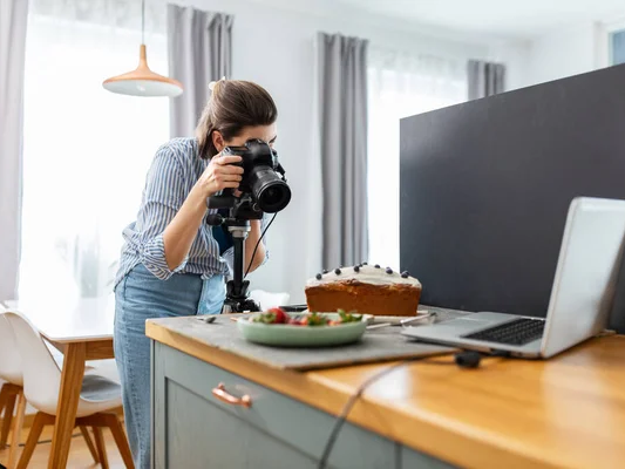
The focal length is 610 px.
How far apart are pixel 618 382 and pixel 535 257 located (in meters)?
0.52

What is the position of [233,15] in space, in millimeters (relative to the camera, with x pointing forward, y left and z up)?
(3549, 456, 1268)

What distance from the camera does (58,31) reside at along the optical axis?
10.2 feet

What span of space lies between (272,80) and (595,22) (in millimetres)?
2333

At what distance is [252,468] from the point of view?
2.49 feet

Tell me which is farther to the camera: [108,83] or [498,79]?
[498,79]

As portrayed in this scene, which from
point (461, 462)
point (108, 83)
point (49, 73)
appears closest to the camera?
point (461, 462)

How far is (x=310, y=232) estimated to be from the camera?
3869 mm

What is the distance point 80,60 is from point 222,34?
79 centimetres

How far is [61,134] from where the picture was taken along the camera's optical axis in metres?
3.14

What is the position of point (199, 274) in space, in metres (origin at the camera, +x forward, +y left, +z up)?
(1.45, 0.27, -0.10)

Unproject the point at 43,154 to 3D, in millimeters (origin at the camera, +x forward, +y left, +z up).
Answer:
(3102, 1366, 409)

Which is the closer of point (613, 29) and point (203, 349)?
point (203, 349)

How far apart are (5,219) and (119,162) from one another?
25.2 inches

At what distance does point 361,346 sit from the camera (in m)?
0.77

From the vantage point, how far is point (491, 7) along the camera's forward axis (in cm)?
403

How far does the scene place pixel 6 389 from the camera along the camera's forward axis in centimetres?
256

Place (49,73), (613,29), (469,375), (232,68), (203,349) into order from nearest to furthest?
(469,375)
(203,349)
(49,73)
(232,68)
(613,29)

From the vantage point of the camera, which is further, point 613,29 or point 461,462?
point 613,29

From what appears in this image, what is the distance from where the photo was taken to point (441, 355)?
758 mm

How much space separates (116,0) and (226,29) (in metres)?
0.62

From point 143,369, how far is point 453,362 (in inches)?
36.0

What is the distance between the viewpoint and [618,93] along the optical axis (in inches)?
40.0
